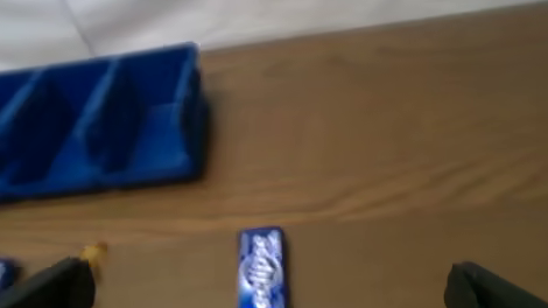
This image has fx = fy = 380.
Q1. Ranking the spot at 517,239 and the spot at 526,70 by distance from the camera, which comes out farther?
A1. The spot at 526,70

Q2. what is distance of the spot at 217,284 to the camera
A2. 32.1 cm

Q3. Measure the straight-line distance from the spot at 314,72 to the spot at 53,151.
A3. 34.6 cm

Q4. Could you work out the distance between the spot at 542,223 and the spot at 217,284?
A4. 27.6 cm

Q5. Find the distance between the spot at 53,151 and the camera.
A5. 46.1 cm

